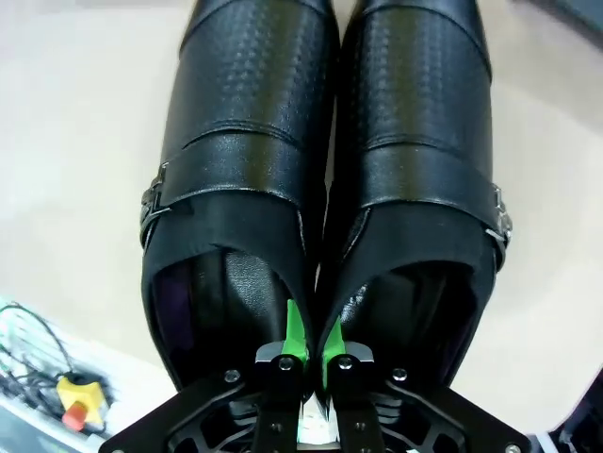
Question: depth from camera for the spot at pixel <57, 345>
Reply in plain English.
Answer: The camera is 48.5 centimetres from the spot at pixel <57, 345>.

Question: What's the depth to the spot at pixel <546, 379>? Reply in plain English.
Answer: That's 27.7 centimetres.

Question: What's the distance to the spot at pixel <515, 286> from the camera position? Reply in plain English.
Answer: That's 25.0 centimetres.

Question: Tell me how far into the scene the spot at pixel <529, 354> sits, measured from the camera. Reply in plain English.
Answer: Maybe 26.9 centimetres.

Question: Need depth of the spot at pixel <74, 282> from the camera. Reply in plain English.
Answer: The depth is 28.2 centimetres.

